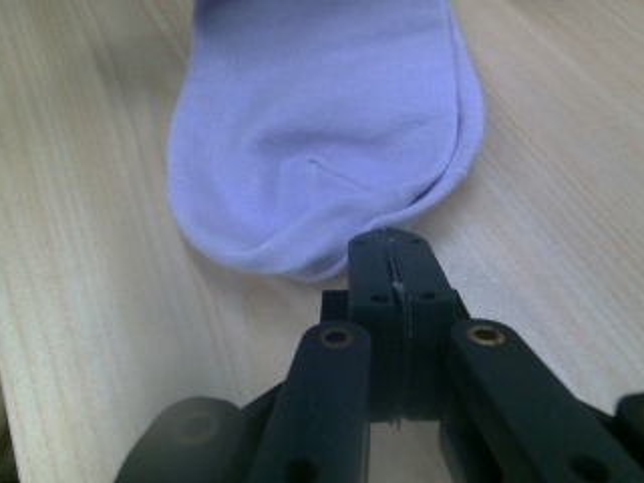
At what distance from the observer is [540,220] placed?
0.362 ft

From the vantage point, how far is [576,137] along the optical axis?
0.386 feet

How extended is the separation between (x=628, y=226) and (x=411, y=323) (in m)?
0.075

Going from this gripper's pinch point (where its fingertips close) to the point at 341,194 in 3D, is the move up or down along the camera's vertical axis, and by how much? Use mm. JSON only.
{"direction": "up", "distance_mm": 18}

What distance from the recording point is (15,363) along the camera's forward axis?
12.0 cm

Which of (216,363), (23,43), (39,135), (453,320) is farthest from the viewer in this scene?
(23,43)

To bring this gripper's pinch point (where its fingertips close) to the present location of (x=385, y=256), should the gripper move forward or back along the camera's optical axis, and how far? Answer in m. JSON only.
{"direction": "back", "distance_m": 0.029}

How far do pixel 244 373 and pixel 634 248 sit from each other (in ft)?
0.332

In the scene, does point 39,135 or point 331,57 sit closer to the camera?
point 331,57

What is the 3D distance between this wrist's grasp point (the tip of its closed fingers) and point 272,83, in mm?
63

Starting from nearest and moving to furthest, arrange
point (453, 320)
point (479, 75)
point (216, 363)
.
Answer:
1. point (453, 320)
2. point (216, 363)
3. point (479, 75)

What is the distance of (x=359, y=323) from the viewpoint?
0.071 meters

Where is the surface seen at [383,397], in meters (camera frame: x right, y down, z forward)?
(0.010, 0.025, 0.071)

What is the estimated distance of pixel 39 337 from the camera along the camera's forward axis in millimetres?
122

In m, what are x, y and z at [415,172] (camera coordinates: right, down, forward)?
(0.022, -0.016, 0.103)

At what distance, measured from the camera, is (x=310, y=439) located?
0.163 feet

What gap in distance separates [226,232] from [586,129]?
0.102 m

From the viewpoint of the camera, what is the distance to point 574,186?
113mm

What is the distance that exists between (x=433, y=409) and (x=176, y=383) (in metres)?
0.067

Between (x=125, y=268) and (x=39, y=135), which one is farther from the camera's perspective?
(x=39, y=135)

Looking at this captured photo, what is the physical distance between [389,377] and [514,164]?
0.252 feet

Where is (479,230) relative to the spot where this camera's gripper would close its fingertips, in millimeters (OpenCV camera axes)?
(26, -9, 0)

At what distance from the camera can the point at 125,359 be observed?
0.115 m

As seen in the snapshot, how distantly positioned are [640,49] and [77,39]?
0.196 meters

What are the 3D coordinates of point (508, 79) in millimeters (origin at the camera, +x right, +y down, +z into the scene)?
(56, -49, 129)

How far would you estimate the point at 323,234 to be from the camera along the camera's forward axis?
0.097 m

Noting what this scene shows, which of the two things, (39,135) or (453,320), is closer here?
(453,320)
